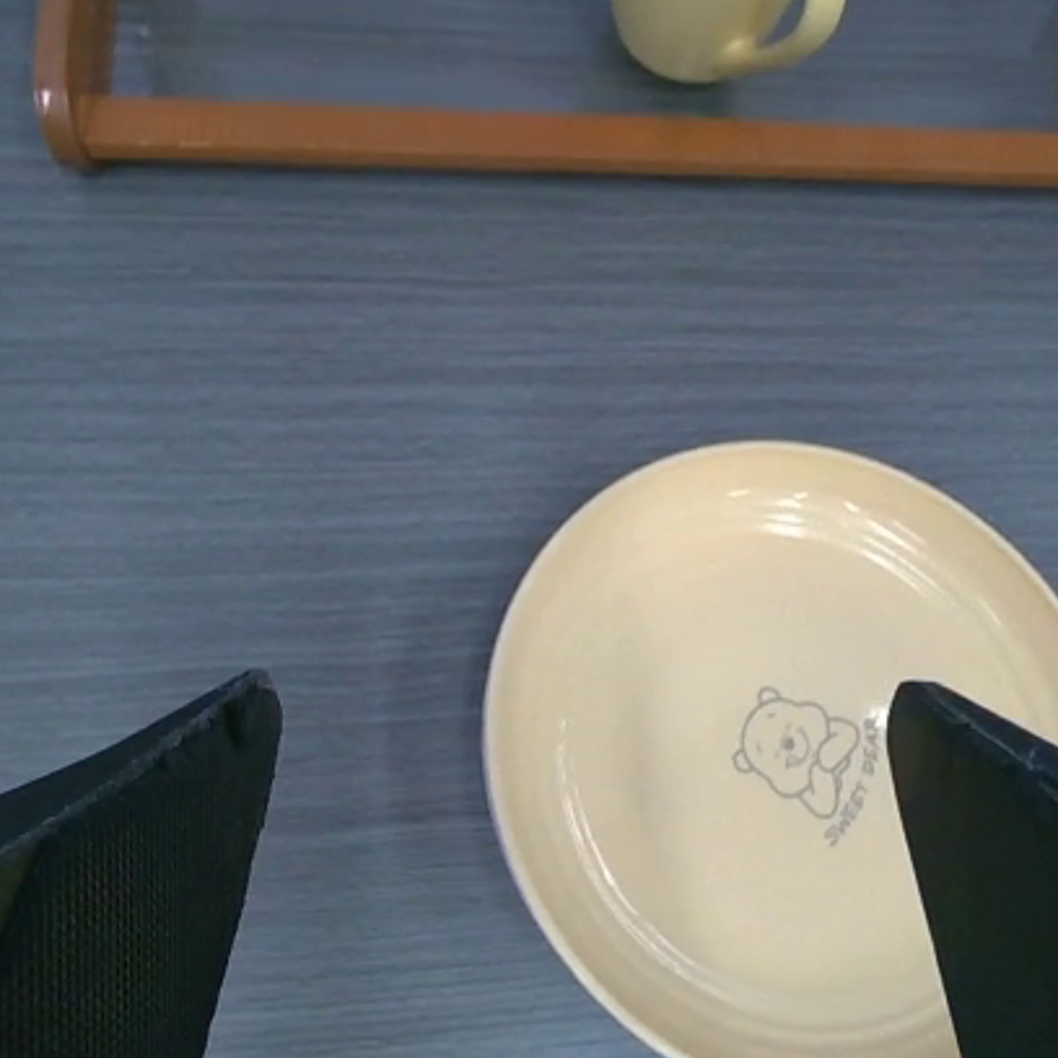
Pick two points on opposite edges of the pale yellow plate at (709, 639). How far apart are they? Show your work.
Real size ≈ 19.4 cm
Edge pixels: (643, 1035), (921, 484)
Apparent size = √((921 - 643)² + (1035 - 484)²) = 617 px
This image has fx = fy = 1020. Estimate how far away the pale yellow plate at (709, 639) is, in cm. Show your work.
Distance from the camera = focal length · real size / apparent size = 1020 · 19.4 / 617 = 32.1 cm
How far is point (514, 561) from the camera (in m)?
0.352
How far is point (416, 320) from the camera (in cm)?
37.2
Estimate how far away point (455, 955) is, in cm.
31.4
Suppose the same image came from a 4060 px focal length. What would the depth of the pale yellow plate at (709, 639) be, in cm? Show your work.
Distance from the camera = focal length · real size / apparent size = 4060 · 19.4 / 617 = 127.7 cm
